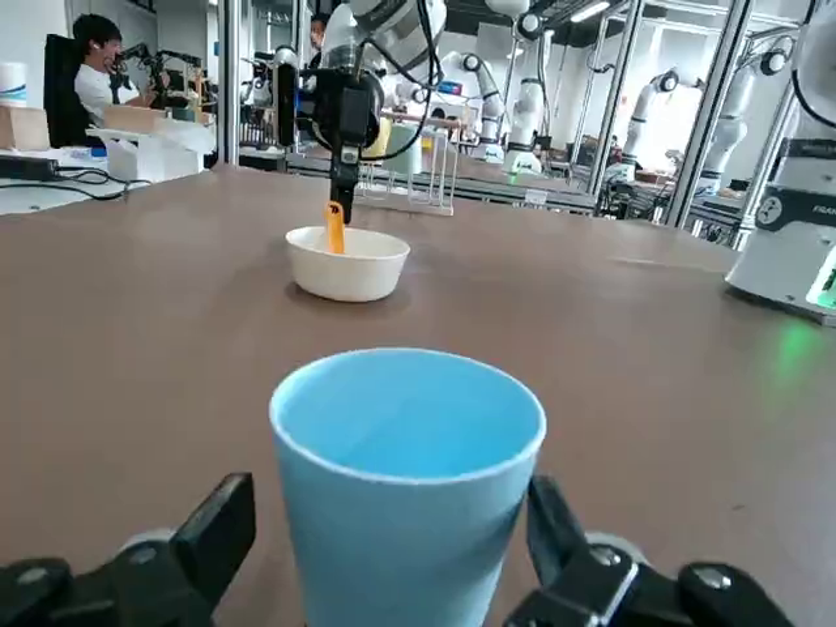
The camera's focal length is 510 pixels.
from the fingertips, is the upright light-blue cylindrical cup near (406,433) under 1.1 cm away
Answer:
No.
